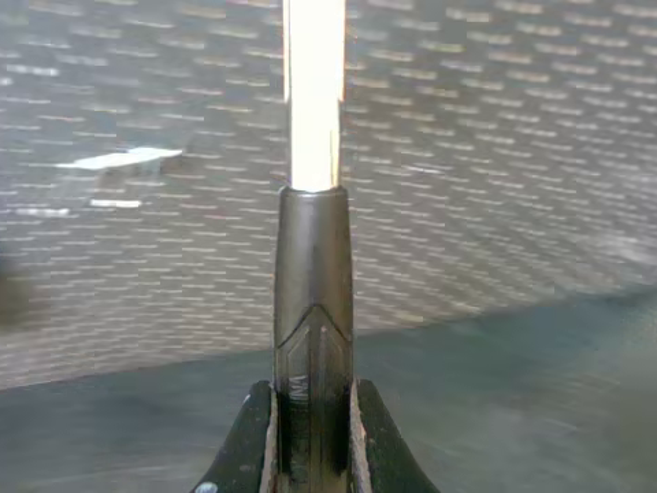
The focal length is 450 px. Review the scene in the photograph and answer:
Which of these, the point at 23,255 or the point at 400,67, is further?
the point at 23,255

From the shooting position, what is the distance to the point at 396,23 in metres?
0.222

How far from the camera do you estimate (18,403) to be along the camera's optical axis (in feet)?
1.348

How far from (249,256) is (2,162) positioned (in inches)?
6.34

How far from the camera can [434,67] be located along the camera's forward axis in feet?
0.788

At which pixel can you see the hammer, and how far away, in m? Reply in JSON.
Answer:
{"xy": [314, 275], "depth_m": 0.083}

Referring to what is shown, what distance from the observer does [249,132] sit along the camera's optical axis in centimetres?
25.3

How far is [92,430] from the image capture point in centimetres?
38.8

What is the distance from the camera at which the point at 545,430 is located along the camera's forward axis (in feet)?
1.146

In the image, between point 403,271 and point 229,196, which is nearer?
point 229,196

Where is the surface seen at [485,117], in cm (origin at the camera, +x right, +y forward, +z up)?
(9.2, 26.6, 7.6)

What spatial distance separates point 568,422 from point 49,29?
16.60 inches

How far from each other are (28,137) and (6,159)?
0.073 feet

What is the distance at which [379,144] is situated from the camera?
0.270 m

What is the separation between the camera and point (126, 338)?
384 mm

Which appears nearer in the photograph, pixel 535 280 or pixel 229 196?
pixel 229 196

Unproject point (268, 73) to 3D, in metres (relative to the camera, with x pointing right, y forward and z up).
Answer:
(-0.031, 0.232, 0.090)

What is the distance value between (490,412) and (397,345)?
9.1 cm
